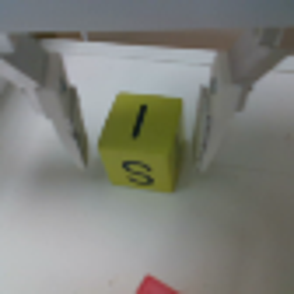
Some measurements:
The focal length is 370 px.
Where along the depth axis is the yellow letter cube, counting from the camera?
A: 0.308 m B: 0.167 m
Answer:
B
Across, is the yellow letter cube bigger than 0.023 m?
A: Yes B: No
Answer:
A
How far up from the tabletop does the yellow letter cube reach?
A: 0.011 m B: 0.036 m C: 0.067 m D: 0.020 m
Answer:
B
